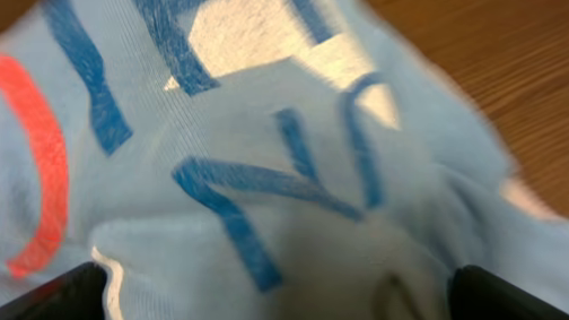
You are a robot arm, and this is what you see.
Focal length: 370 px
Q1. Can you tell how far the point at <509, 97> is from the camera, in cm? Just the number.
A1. 25.8

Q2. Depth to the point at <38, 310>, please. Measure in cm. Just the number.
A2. 6.9

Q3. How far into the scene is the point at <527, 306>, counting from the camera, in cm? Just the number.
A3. 7.1

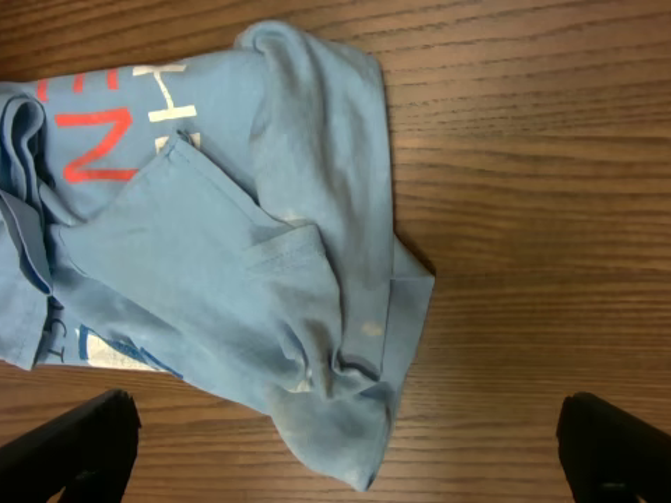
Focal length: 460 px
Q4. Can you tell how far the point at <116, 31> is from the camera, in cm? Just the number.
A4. 25.8

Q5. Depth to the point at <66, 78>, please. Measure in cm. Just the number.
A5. 26.1

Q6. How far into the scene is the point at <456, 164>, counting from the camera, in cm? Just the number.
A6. 23.8

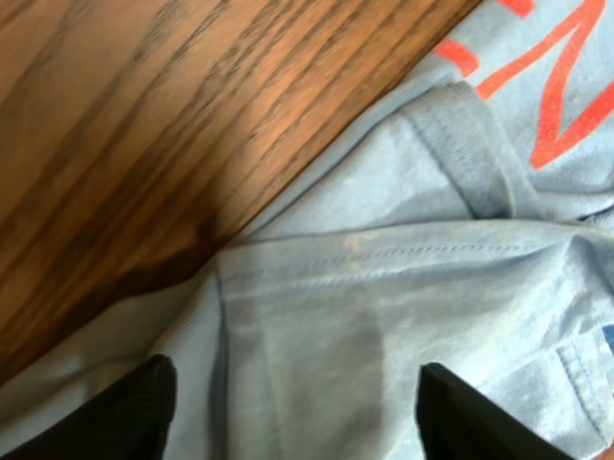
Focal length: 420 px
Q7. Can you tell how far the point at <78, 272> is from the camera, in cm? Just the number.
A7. 12.8

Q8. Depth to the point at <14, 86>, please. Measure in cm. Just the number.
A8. 11.3

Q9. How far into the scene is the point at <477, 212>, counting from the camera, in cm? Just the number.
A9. 14.3

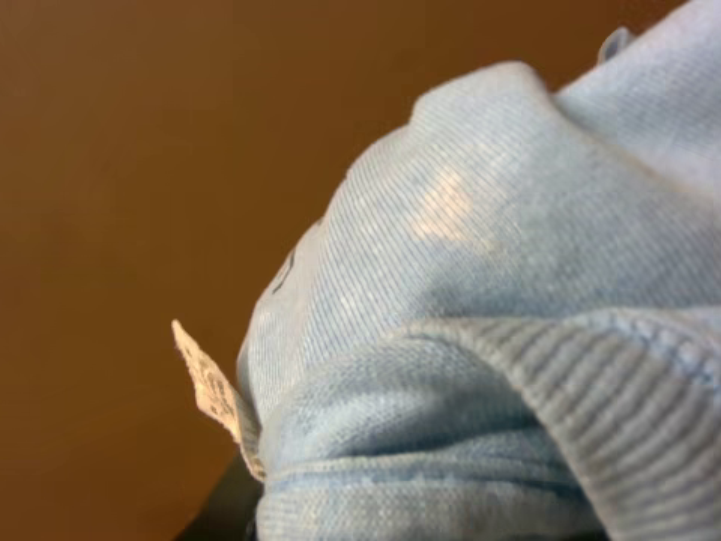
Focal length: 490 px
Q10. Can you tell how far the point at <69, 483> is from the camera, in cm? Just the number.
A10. 58.4

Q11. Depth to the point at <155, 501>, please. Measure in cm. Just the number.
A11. 61.4

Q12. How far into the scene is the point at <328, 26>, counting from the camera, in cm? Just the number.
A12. 23.9

